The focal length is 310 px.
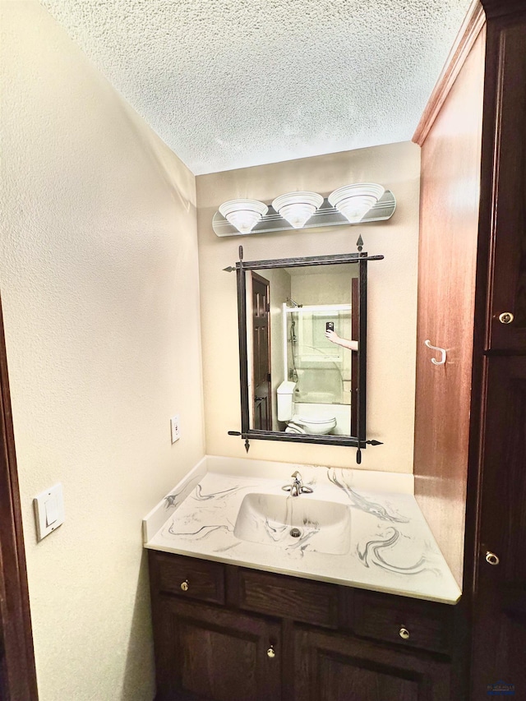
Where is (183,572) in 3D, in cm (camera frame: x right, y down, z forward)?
(-29, 81, 113)

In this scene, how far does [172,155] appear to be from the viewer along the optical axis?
53.7 inches

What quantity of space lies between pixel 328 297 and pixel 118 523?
122 cm

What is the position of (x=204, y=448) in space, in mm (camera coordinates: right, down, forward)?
(-322, 535, 1680)

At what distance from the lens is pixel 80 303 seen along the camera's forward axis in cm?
88

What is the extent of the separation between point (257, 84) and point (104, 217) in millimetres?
676

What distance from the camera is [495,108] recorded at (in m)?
0.75

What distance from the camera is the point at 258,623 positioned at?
1.07 meters

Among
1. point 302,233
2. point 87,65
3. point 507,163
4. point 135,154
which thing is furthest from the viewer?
point 302,233

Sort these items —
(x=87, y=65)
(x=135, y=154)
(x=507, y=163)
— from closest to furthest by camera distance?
(x=507, y=163)
(x=87, y=65)
(x=135, y=154)

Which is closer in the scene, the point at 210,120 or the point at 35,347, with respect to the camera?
the point at 35,347

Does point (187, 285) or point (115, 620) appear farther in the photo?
point (187, 285)

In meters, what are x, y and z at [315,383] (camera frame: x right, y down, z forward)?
(0.25, 0.16, 1.49)

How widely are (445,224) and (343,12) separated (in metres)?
0.65

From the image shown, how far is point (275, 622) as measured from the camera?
41.6 inches

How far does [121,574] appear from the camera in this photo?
104 centimetres

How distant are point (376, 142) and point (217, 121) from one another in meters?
0.69

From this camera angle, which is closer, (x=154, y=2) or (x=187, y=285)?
(x=154, y=2)

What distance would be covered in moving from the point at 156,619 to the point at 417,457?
1.24m

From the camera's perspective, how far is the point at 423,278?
1.28 m

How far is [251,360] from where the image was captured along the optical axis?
157 centimetres

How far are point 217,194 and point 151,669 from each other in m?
2.06

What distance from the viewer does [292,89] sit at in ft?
3.44
